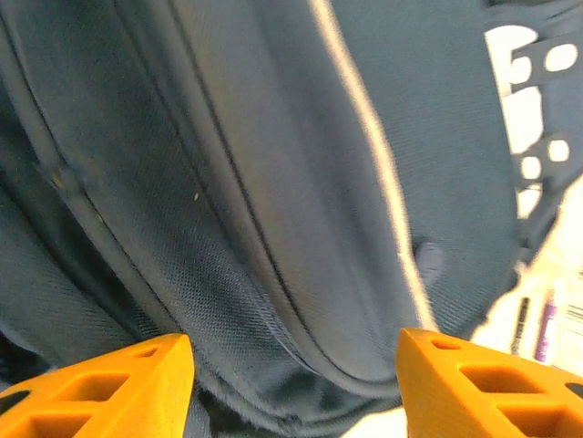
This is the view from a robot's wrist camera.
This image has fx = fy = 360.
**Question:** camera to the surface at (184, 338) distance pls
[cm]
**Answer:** approximately 8.9 centimetres

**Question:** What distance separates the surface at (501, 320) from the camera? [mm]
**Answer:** approximately 448 millimetres

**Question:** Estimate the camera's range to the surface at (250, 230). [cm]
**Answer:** approximately 9.7 centimetres

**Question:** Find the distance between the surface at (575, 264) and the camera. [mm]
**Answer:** approximately 568 millimetres

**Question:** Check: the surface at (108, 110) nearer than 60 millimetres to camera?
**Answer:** no

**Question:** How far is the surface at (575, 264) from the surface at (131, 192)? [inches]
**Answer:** approximately 27.4 inches

